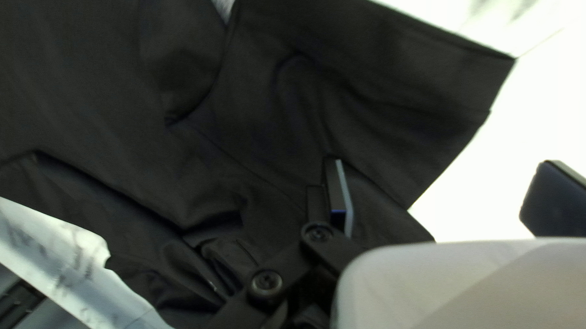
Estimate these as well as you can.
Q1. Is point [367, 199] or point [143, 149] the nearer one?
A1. point [367, 199]

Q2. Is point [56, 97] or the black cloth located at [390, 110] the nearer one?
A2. the black cloth located at [390, 110]

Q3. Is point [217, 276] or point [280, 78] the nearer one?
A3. point [280, 78]

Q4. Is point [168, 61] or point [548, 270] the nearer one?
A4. point [548, 270]

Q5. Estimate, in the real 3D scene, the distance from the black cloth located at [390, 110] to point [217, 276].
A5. around 24.7 centimetres

